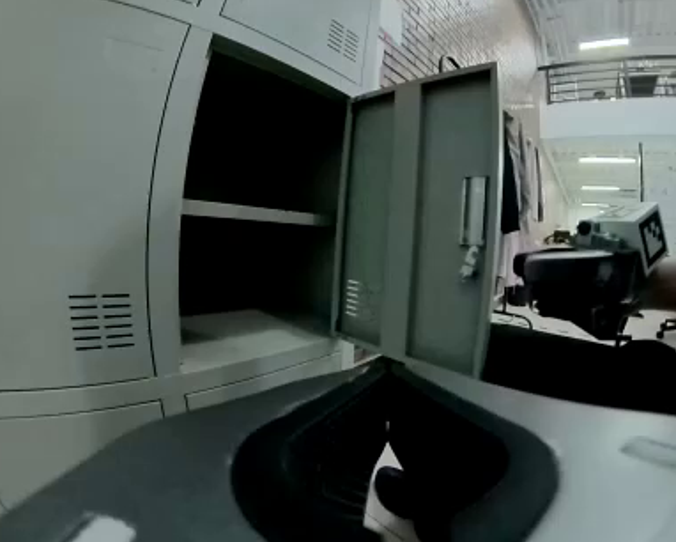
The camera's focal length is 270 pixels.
Between the point at <482, 176> and the door near <423, 224>, the one more in the foreground is the point at <482, 176>.
The distance between the lens and the point at <476, 360> is 30.3 centimeters.
The range from the camera to the point at <393, 238> is 38.2 centimeters.
